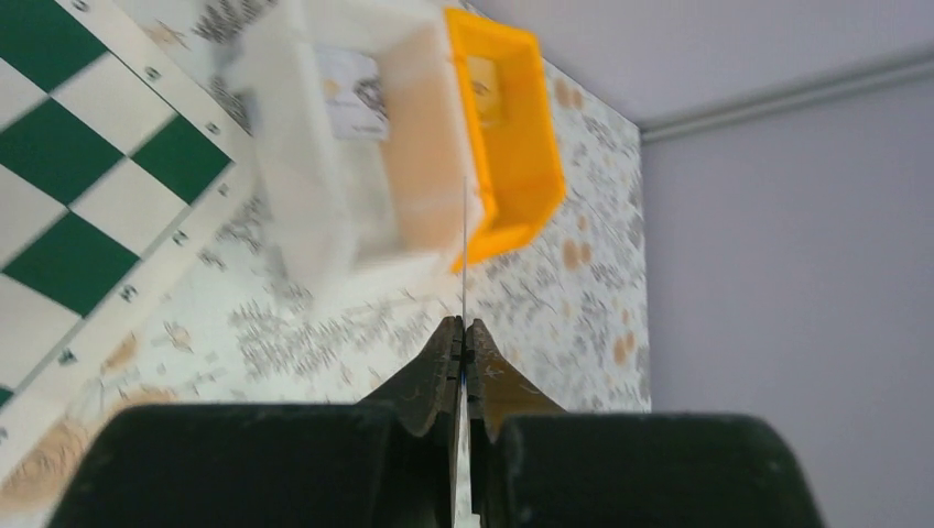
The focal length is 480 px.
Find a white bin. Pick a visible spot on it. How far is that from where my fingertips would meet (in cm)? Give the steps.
Where the fingertips would meet: pixel (462, 328), depth ≈ 14.9 cm
White bin: pixel (375, 211), depth ≈ 34.6 cm
Forward = object depth - fingertip depth = 34.6 - 14.9 = 19.7 cm
Right of the fingertips ≈ -6.7 cm
Down from the fingertips ≈ -6.1 cm
Total distance = √(forward² + right² + down²) = √(19.7² + (-6.7)² + (-6.1)²) = 21.7 cm
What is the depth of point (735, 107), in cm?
69.5
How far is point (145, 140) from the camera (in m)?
0.241
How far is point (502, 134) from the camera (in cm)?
42.6
